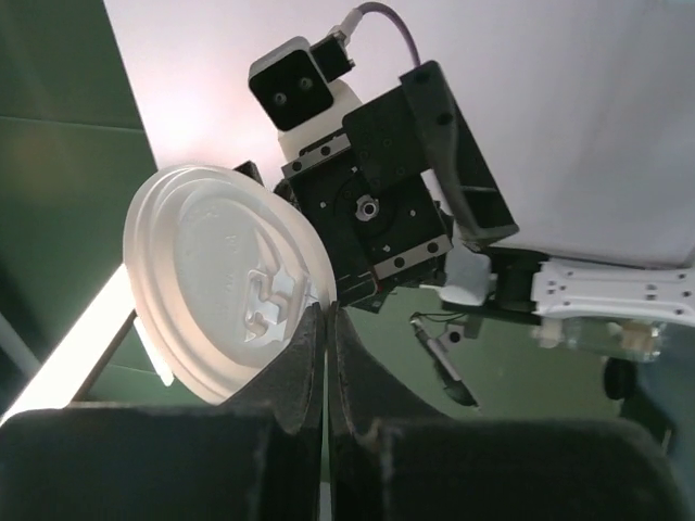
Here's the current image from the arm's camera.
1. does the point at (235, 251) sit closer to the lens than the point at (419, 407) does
No
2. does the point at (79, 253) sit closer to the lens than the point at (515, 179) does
No
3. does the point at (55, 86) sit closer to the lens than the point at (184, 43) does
No
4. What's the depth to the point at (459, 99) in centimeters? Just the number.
66.0
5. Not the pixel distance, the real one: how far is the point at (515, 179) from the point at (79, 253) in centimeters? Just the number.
143.9
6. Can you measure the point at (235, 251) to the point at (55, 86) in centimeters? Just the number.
128.2
